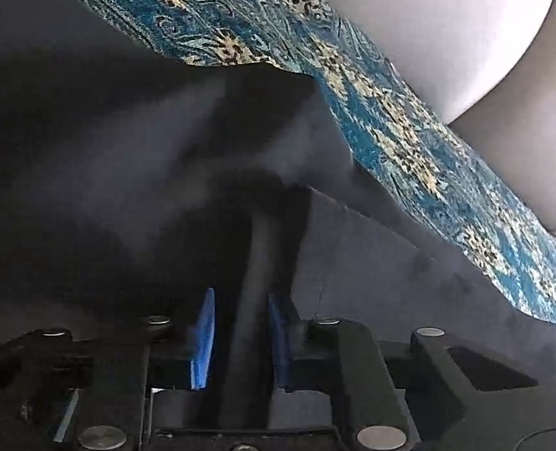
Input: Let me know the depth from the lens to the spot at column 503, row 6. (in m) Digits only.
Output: 0.462
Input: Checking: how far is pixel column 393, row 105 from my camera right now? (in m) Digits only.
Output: 0.405
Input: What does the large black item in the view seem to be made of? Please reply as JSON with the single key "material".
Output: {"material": "fabric"}
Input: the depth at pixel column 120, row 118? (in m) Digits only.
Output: 0.166
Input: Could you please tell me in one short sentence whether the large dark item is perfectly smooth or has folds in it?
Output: The large dark item has folds in it.
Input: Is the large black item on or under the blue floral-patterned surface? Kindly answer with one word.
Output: On
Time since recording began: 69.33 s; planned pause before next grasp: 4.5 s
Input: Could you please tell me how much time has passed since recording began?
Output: 69.33 s
